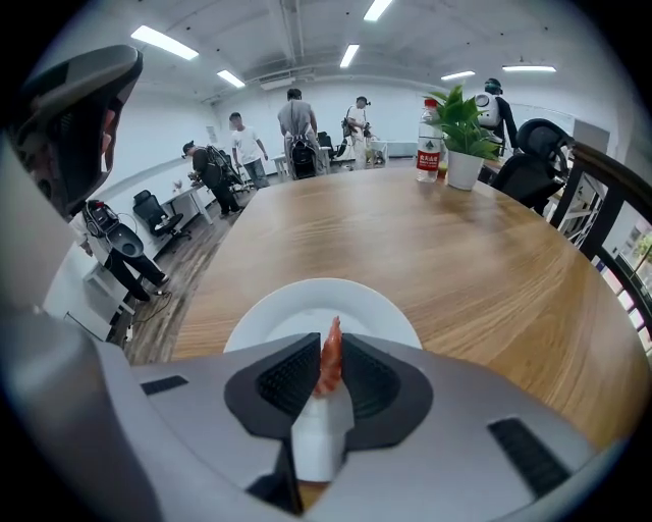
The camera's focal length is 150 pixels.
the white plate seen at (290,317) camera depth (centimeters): 13
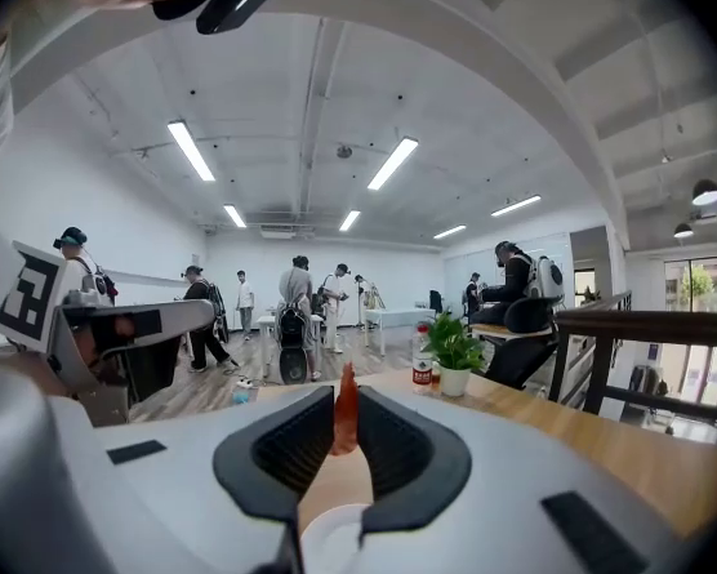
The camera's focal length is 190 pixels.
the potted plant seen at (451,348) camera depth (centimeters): 55
